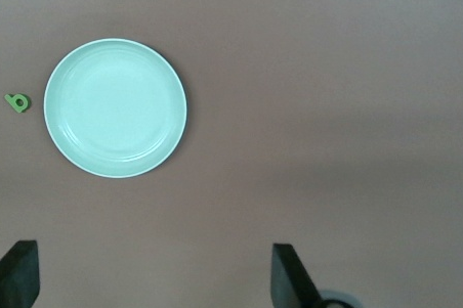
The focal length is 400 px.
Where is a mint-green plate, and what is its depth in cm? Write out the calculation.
Pixel: (115, 103)
Endpoints: (44, 108), (185, 108)
Span in pixels = 185 - 44 = 141 px
True span ≈ 19.8 cm
Depth = focal length * true span / span in pixels = 400 * 19.8 / 141 = 56.2 cm
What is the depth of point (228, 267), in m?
0.627
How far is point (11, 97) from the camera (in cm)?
57.1
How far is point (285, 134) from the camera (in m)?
0.583
